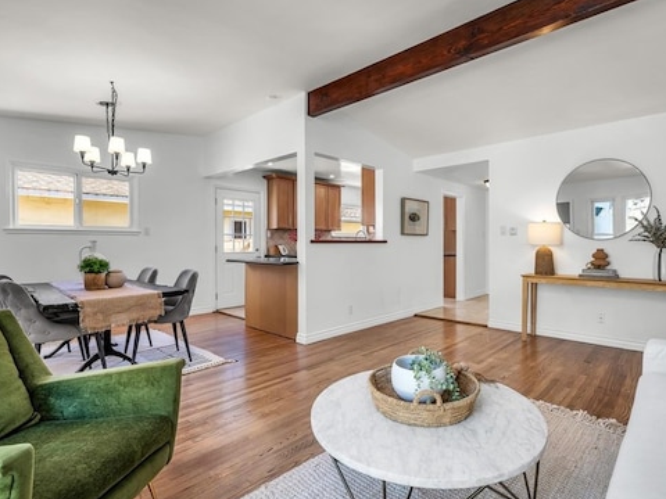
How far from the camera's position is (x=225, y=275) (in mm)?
6336

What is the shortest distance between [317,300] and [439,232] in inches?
105

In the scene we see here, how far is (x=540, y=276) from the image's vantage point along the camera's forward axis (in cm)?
390

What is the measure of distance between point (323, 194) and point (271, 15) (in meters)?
4.40

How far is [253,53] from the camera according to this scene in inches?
128

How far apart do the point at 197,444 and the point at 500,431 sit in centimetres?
162

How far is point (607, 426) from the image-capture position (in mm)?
2025

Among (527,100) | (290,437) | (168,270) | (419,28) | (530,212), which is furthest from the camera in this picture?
(168,270)

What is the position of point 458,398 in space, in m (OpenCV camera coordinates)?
(0.47, 0.56, 1.38)

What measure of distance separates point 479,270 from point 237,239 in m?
4.53

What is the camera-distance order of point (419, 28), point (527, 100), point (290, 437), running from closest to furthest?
point (290, 437)
point (419, 28)
point (527, 100)

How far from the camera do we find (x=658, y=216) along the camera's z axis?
3367mm

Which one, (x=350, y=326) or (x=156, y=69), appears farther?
(x=350, y=326)

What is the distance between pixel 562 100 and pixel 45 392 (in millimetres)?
4241

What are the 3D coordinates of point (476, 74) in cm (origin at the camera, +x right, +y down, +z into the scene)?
(131, -159, 333)

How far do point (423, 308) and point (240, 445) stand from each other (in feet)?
13.3

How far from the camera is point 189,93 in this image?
4.11 metres

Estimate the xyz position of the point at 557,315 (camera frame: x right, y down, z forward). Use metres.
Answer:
(2.55, 0.75, 4.07)

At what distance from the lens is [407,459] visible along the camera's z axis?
114 cm

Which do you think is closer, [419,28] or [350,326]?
[419,28]

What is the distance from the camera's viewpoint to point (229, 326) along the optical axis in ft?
16.6

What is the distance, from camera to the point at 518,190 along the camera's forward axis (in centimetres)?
439

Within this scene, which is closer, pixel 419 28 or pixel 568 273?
pixel 419 28
